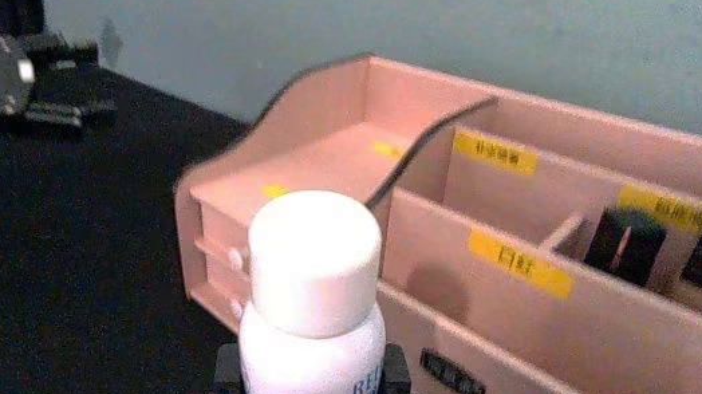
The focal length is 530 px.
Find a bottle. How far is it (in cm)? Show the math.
Location: (311, 331)
Edges: (238, 336), (383, 330)
Size in the image = √((383 - 238)² + (336 - 330)²) = 145 px
Real size ≈ 3.8 cm
Depth = focal length × real size / size in the image = 530 × 3.8 / 145 = 13.9 cm
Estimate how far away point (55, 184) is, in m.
0.509
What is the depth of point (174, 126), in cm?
64.3
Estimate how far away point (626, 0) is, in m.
0.346
